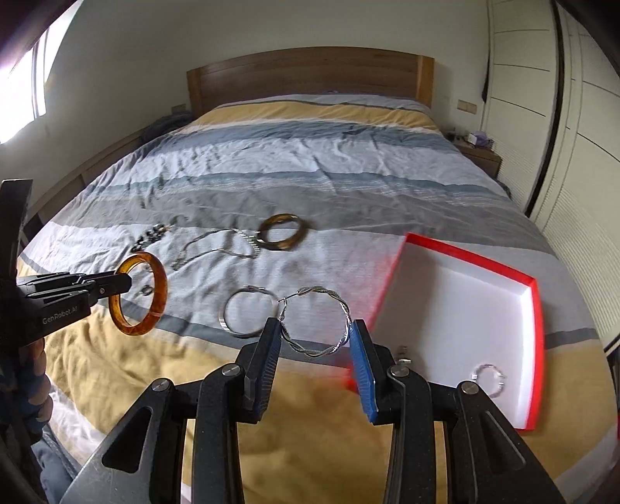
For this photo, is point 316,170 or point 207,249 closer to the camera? Point 207,249.
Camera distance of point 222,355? ~22.6cm.
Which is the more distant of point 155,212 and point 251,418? Point 155,212.
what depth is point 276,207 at ~42.4cm.
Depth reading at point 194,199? ~47.3cm.
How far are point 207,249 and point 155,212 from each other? ~23.2cm.
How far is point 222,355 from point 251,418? ~18.3cm.
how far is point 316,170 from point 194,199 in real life ~29.9cm.
